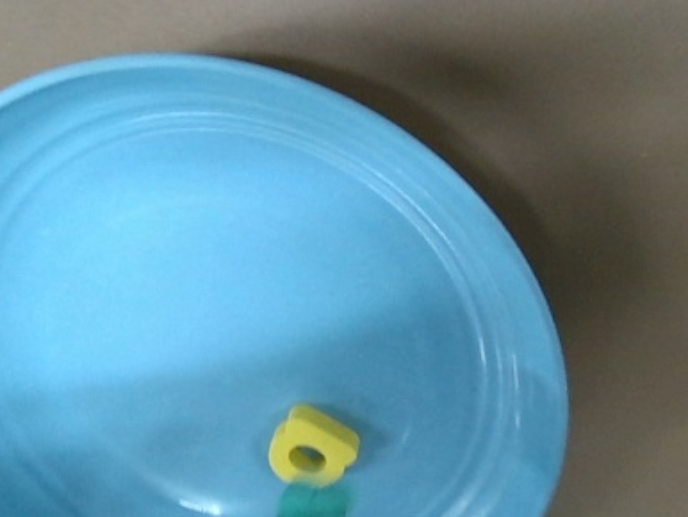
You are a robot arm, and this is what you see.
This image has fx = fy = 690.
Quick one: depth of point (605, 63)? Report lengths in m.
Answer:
The camera is 0.169 m from point (605, 63).
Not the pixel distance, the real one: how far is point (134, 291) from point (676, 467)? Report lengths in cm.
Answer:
Around 17.3 cm, point to point.
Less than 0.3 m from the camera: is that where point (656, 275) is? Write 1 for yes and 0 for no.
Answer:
1
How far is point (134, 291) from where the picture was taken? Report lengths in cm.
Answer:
The camera is 20.3 cm from point (134, 291).
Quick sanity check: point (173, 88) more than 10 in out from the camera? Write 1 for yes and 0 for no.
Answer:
0
